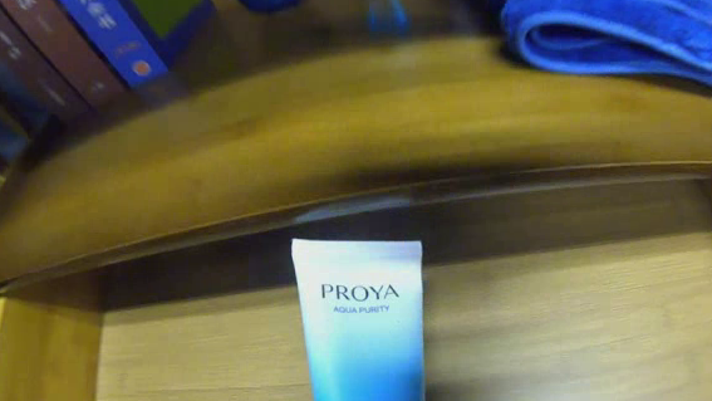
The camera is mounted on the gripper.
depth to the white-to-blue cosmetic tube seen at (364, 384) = 11.4 cm
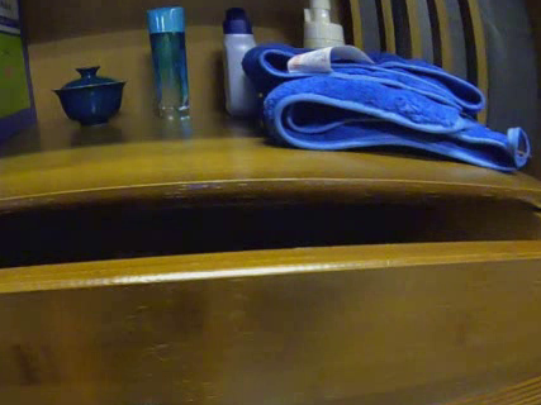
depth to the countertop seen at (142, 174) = 18.7 cm
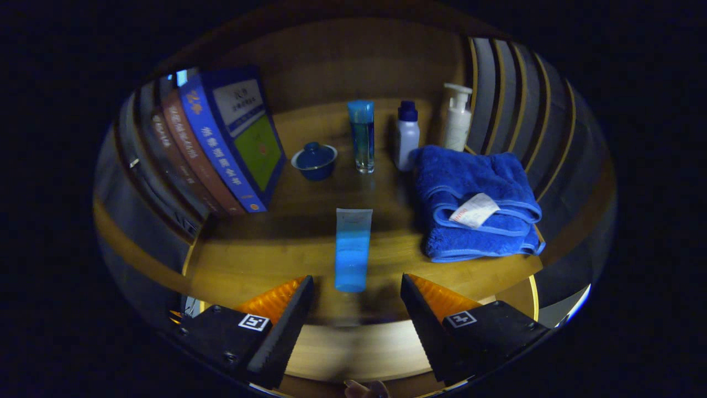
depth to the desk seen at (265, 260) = 20.1 cm
